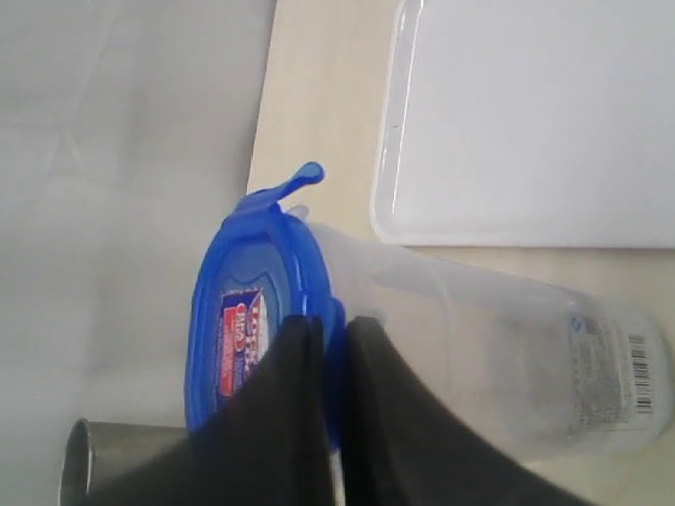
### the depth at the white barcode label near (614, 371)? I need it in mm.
about 221 mm

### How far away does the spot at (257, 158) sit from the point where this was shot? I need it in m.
about 0.623 m

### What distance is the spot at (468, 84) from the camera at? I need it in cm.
about 36.6 cm

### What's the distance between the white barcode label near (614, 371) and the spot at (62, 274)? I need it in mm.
about 480 mm

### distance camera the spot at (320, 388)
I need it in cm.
about 9.0 cm

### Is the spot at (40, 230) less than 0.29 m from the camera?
no

